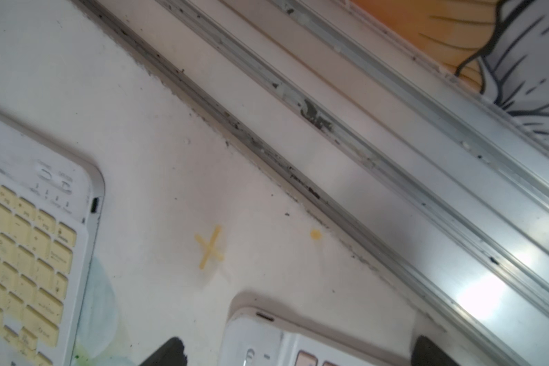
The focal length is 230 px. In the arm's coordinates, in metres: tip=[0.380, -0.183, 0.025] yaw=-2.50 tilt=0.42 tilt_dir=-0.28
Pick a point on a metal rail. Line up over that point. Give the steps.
Metal rail: pixel (402, 178)
Spot straight below the gripper: (307, 326)
Error right in the image ≈ 0.039 m
Error up in the image ≈ 0.066 m
Image right, in the arm's axes = (cos(yaw), sin(yaw)) = (cos(-2.50), sin(-2.50)) = (-0.801, -0.598)
Image up, in the arm's axes = (-sin(yaw), cos(yaw)) = (0.598, -0.801)
Move = error right × image right + error up × image up = 0.039 × (-0.801, -0.598) + 0.066 × (0.598, -0.801) = (0.008, -0.076) m
Target = tip + move = (0.380, -0.183) + (0.008, -0.076) = (0.388, -0.259) m
Distance to move = √(0.008² + (-0.076)²) = 0.076 m
Lined up to begin with (within 0.02 m)? 0.076 ≥ 0.02, so no
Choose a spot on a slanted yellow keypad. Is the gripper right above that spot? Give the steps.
Slanted yellow keypad: pixel (27, 250)
Spot straight below the gripper: (307, 326)
Error right in the image ≈ -0.189 m
Error up in the image ≈ 0.020 m
Image right, in the arm's axes = (cos(yaw), sin(yaw)) = (cos(-2.50), sin(-2.50)) = (-0.801, -0.598)
Image up, in the arm's axes = (-sin(yaw), cos(yaw)) = (0.598, -0.801)
Move = error right × image right + error up × image up = -0.189 × (-0.801, -0.598) + 0.020 × (0.598, -0.801) = (0.163, 0.097) m
Target = tip + move = (0.380, -0.183) + (0.163, 0.097) = (0.543, -0.086) m
Distance to move = √(0.163² + 0.097²) = 0.190 m
Lined up (within 0.02 m)? 0.190 ≥ 0.02, so no
